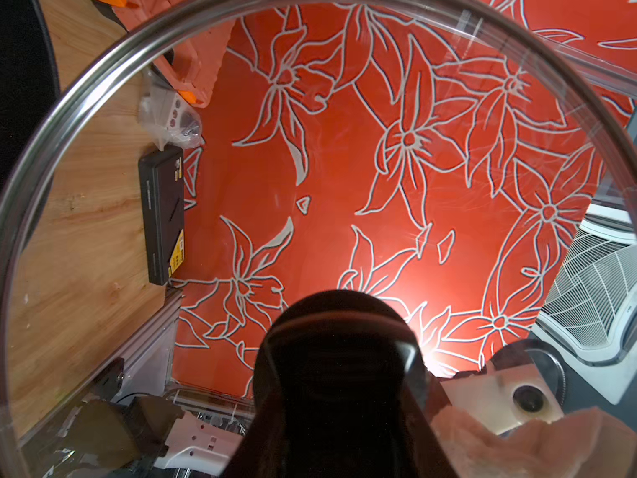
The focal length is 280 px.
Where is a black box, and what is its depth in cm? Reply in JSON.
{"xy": [160, 166], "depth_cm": 45.7}
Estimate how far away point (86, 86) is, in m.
0.119
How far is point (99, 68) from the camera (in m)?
0.119
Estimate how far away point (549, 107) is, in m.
0.629
